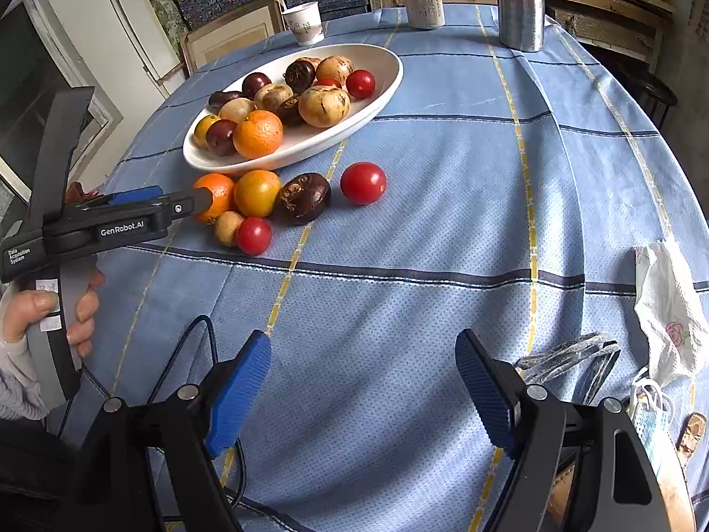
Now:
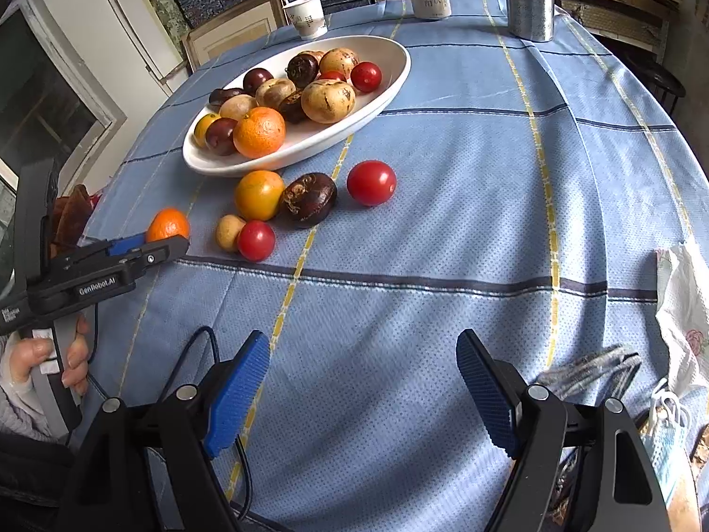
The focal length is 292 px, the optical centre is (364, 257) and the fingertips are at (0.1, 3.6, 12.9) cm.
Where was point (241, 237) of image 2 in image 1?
[239, 232]
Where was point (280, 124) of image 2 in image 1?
[278, 127]
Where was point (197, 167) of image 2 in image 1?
[198, 165]
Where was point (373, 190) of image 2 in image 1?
[365, 190]
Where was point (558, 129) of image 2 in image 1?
[541, 135]
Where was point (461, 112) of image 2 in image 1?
[449, 118]
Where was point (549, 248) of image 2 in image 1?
[528, 243]
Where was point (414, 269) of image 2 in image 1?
[402, 263]
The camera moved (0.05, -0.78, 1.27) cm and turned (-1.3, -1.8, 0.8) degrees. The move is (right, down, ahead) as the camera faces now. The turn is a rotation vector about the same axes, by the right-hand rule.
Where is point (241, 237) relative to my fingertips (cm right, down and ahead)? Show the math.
In image 1: (239, 232)
Lens distortion: small
Corrected for the turn = (239, 232) rotated by (1.3, 1.8, -0.8) degrees = (249, 227)
Shift in y = 227 - 237 = -10 px
Pixels from centre = 227 - 257 = -30 px
Depth = (focal length * move down - pixels from centre * move ahead) / shift = (292 * (-0.78) - (-30) * 1.27) / (-10) = (-227.76 - (-38.1)) / (-10) = -189.66 / (-10) = 19.0 cm
Right of the camera ~ -8.6 cm
Down from the camera ~ -1.4 cm
Offset = (right, down, depth) - fingertips = (-8.6, -1.4, 19.0) - (0.1, 3.6, 12.9) = (-8.7, -5.0, 6.1) cm
Would closing now pinch that exact spot? no
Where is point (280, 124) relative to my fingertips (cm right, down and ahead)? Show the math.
In image 1: (278, 127)
Lens distortion: too large to triangulate
Depth ~ 22.0 cm
Right of the camera ~ -7.1 cm
Down from the camera ~ -11.2 cm
Offset = (right, down, depth) - fingertips = (-7.1, -11.2, 22.0) - (0.1, 3.6, 12.9) = (-7.2, -14.8, 9.1) cm
Would closing now pinch that exact spot? no
